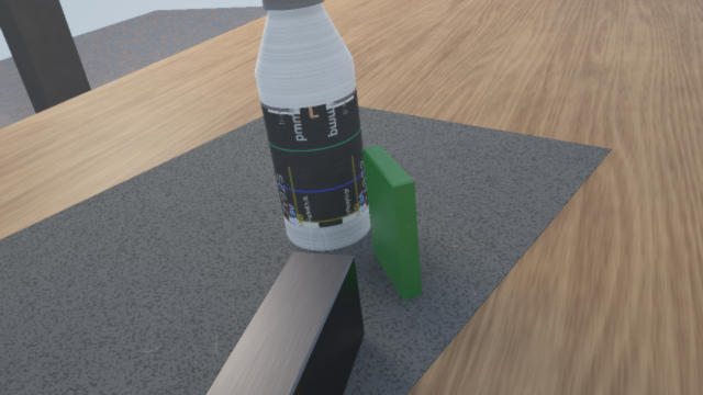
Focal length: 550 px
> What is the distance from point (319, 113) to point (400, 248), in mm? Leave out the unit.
76
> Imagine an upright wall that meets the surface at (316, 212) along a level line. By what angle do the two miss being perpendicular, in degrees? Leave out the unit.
90
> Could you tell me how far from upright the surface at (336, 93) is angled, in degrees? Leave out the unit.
0
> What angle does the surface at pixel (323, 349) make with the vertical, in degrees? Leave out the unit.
0
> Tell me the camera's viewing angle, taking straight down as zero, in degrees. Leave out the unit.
61
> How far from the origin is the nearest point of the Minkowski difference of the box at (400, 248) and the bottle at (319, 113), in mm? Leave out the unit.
16
